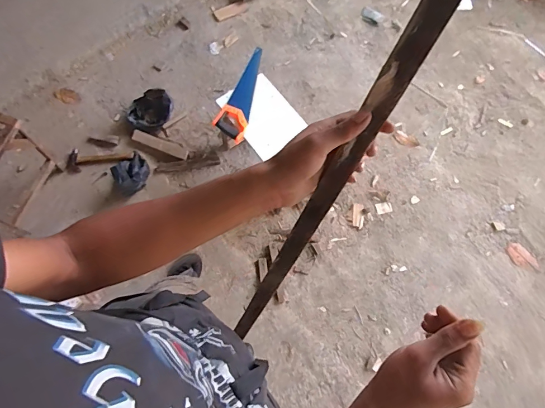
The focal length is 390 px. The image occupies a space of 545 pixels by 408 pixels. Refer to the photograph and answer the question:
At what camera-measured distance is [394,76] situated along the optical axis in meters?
0.357

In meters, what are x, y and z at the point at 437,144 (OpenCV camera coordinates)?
(0.732, -0.261, 1.729)

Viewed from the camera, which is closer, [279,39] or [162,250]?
[162,250]

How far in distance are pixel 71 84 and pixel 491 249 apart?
1923 mm

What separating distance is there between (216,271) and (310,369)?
19.48 inches

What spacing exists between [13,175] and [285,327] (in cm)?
125.4

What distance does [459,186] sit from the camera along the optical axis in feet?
5.481

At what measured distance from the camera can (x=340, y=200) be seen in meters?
1.617

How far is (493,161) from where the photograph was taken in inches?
67.74

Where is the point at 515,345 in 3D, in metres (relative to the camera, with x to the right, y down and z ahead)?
(0.883, 0.516, 1.411)

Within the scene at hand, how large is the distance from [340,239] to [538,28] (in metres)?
1.522

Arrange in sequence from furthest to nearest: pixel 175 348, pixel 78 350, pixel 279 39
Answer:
pixel 279 39, pixel 175 348, pixel 78 350

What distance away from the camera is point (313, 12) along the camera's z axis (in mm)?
1879

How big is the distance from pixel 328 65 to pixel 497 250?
1073 millimetres

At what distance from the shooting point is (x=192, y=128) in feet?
5.495

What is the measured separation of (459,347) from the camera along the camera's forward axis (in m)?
0.353

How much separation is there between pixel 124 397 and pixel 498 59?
220.8 centimetres

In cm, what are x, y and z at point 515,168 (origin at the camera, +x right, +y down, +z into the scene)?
(105.9, -15.3, 171.2)

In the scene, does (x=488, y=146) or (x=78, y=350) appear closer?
(x=78, y=350)

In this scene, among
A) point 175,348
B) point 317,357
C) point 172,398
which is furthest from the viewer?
point 317,357

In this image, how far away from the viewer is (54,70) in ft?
5.461

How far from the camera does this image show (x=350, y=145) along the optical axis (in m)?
0.413

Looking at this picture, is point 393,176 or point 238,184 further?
point 393,176
